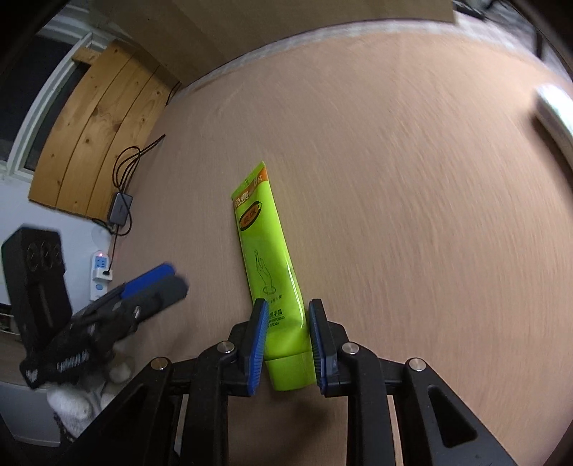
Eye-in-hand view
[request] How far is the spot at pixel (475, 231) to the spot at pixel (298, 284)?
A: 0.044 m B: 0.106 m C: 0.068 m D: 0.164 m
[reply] B
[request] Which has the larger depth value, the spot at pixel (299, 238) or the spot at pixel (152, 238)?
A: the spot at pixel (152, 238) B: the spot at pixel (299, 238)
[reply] A
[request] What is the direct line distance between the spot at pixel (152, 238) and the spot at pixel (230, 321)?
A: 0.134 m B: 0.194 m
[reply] B
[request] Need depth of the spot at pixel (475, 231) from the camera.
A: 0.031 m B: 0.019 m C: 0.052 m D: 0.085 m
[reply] D
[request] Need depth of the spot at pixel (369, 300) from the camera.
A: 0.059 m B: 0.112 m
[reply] B
